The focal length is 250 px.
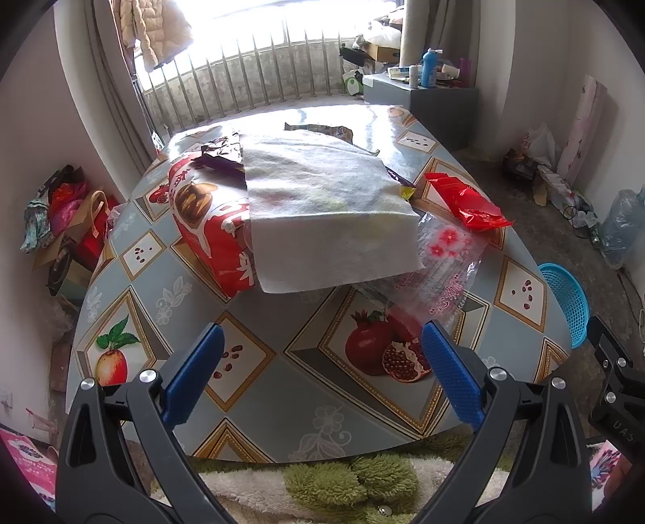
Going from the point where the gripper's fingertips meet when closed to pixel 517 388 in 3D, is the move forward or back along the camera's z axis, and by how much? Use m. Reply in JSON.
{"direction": "back", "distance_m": 0.080}

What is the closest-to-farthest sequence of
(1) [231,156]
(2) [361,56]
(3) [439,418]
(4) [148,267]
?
(3) [439,418], (1) [231,156], (4) [148,267], (2) [361,56]

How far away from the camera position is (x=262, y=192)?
16.1 cm

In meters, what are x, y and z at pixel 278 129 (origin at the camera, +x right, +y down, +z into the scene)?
(-0.090, -0.252, 0.440)

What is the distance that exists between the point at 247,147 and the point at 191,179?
57 mm

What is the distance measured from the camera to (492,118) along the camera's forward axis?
1001 mm

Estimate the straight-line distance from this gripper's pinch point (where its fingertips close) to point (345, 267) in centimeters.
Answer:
4.3

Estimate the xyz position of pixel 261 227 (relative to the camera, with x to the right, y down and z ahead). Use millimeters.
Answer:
(-38, -18, 145)

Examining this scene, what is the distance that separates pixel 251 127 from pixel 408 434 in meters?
0.571

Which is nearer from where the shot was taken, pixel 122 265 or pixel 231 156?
pixel 231 156

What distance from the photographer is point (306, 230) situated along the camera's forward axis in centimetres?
15.5

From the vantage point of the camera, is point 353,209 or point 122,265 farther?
point 122,265

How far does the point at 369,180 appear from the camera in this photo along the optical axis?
201 millimetres

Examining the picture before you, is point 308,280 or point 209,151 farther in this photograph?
point 209,151

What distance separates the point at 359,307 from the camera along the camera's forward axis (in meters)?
0.205

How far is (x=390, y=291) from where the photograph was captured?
21.0cm

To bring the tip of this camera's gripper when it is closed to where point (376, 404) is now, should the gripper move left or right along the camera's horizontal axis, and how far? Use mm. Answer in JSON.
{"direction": "right", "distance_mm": 38}

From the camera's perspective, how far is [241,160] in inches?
7.24

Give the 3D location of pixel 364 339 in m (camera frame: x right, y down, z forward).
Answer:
(0.032, 0.065, 0.187)

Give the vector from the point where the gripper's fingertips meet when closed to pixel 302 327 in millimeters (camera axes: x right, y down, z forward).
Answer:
(-17, 24, 68)

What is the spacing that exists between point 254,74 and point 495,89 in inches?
77.84

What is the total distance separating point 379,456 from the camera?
12.8cm

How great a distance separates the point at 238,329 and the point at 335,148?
0.634ft

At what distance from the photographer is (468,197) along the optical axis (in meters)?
0.241

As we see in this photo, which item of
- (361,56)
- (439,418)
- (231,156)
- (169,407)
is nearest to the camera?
(169,407)

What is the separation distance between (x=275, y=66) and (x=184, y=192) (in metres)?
2.330

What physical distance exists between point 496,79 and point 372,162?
4.561 ft
